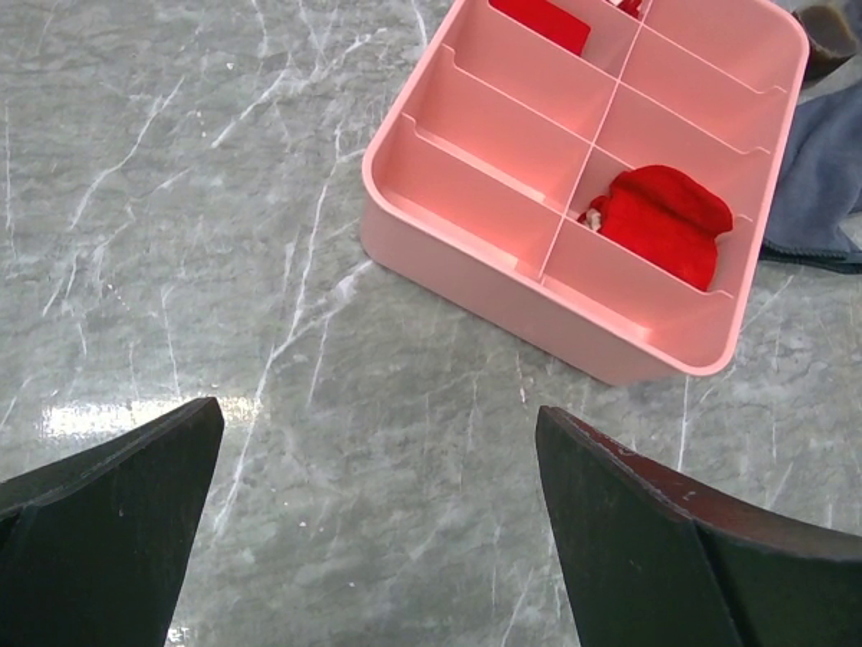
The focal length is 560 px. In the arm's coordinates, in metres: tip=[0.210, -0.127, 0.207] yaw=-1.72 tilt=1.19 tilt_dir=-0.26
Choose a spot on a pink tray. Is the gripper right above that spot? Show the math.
Pink tray: pixel (490, 273)
Spot straight below the gripper: (309, 471)
Gap right in the picture ≈ 0.086 m
Gap up in the picture ≈ 0.104 m
Picture right, in the arm's axes = (cos(yaw), sin(yaw)) = (cos(-1.72), sin(-1.72)) = (-0.149, -0.989)
Picture up, in the arm's axes = (-sin(yaw), cos(yaw)) = (0.989, -0.149)
Move = gap right × picture right + gap up × picture up = 0.086 × (-0.149, -0.989) + 0.104 × (0.989, -0.149) = (0.090, -0.101) m
Target = tip + move = (0.210, -0.127) + (0.090, -0.101) = (0.300, -0.228) m
Distance to move = √(0.090² + (-0.101)²) = 0.135 m
Lined up (within 0.02 m)? 0.135 ≥ 0.02, so no
